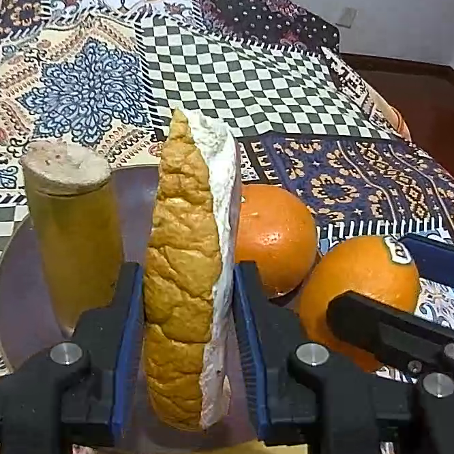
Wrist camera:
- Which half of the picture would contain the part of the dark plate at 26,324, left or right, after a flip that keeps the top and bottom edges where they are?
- right
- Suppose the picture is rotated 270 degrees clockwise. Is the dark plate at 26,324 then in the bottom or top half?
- bottom
